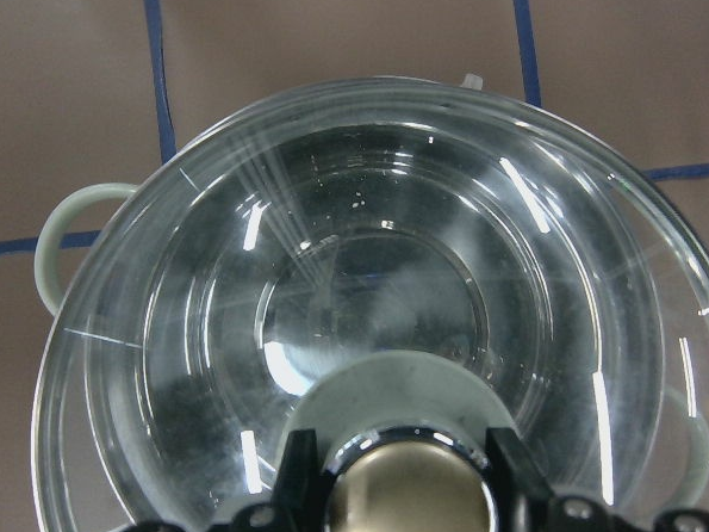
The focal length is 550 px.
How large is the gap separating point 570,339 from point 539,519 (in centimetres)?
15.3

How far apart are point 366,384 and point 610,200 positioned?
11.6 centimetres

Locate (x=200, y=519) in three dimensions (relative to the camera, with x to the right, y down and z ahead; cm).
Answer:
(-6.1, 10.0, 22.1)

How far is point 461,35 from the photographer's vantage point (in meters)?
0.371

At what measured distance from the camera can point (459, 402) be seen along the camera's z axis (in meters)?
0.151

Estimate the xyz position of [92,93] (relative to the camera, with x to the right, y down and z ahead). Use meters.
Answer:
(-0.180, -0.118, 0.378)

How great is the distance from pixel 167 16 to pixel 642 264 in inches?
13.28

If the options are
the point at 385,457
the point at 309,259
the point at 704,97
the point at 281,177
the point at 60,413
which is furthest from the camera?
the point at 704,97

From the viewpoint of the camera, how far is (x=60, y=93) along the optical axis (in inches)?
14.90

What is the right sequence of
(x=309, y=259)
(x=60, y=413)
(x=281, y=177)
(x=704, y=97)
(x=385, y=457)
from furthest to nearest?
(x=704, y=97)
(x=309, y=259)
(x=281, y=177)
(x=60, y=413)
(x=385, y=457)

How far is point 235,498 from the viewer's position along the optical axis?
9.45 inches

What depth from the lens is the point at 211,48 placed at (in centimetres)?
37.5

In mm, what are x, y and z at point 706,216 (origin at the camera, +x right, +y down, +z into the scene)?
(242, -34, 373)

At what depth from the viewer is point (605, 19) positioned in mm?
368

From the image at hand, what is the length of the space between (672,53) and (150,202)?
0.359 meters

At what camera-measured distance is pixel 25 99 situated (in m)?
0.379

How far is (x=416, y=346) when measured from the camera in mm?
286

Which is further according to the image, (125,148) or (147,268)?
(125,148)

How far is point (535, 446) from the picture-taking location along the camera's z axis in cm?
25.8

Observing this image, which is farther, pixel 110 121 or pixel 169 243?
pixel 110 121

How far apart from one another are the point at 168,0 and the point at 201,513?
325 mm

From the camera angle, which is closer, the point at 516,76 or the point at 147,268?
the point at 147,268
